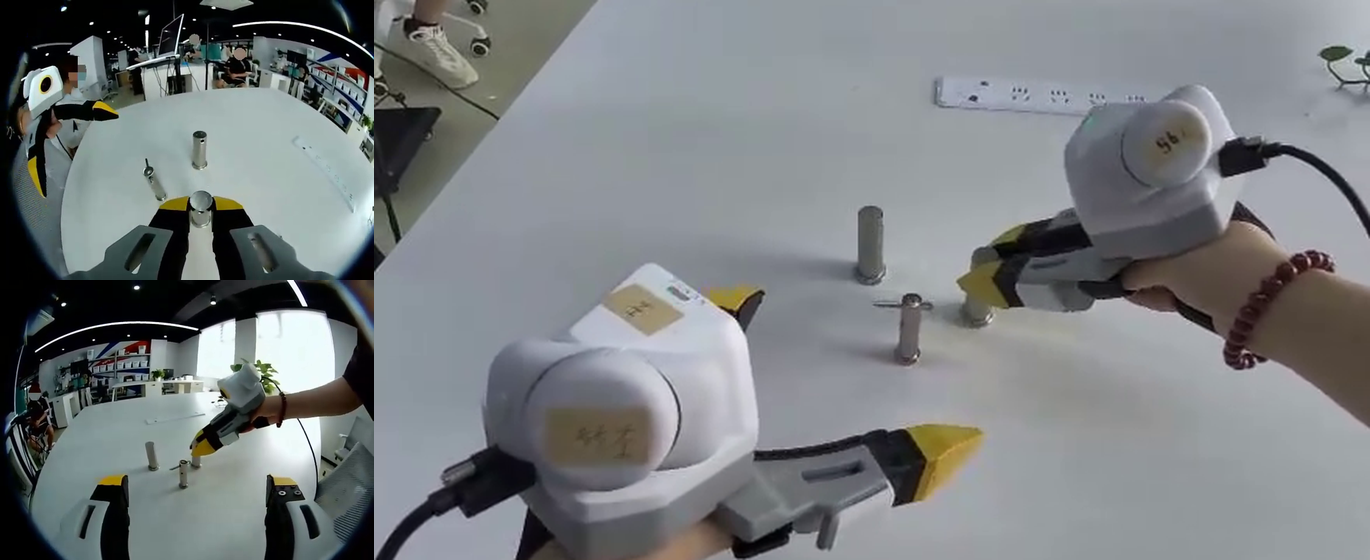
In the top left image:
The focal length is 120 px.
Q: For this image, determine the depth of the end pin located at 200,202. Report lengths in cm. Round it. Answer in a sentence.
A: Looking through the camera, the end pin located at 200,202 is about 10 centimeters away.
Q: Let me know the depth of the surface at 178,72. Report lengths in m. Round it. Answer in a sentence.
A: The range from the camera to the surface at 178,72 is 0.71 meters.
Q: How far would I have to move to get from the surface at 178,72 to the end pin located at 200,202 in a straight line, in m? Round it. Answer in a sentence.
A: Measured in 3D, the distance from the surface at 178,72 to the end pin located at 200,202 is 0.80 meters.
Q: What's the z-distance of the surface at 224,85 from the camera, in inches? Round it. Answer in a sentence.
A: The z-distance from the camera to the surface at 224,85 is 79 inches.
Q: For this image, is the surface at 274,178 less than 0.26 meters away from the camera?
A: yes
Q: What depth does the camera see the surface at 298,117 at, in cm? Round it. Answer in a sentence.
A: From the viewpoint of this photo, the surface at 298,117 is 37 centimeters away.
